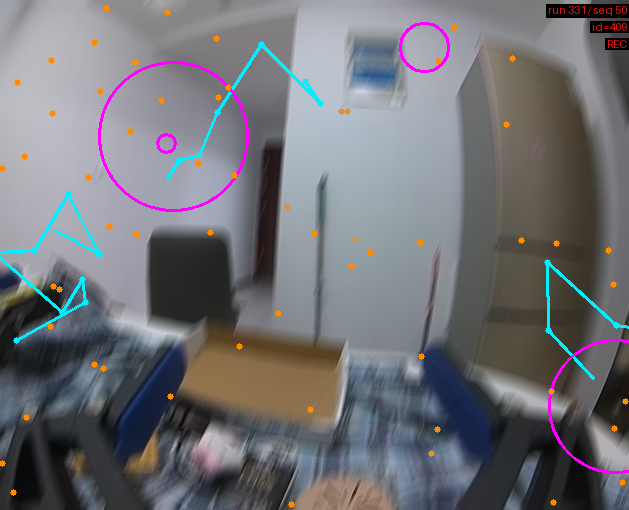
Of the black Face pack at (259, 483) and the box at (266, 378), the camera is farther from the box.
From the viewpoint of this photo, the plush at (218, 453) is 0.18 m away.
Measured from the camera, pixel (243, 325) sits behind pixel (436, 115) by 1.35 m.
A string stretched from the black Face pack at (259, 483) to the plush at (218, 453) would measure 0.04 m.
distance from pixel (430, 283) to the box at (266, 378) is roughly 1.19 m
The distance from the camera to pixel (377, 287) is 1.41 m.
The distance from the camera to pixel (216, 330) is 0.44 m.
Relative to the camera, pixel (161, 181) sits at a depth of 2.16 m.
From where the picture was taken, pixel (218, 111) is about 2.87 m away.
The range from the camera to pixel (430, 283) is 1.35 m.
